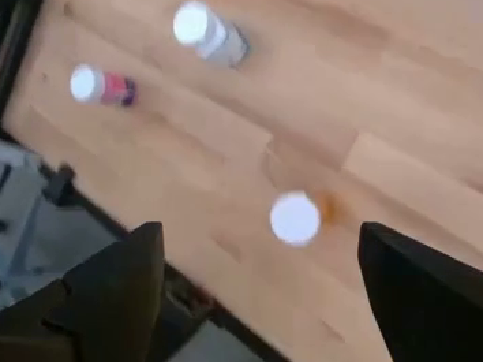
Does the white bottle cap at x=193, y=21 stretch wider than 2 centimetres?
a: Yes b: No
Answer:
a
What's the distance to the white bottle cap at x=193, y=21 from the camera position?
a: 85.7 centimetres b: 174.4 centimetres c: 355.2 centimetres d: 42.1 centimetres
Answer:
d
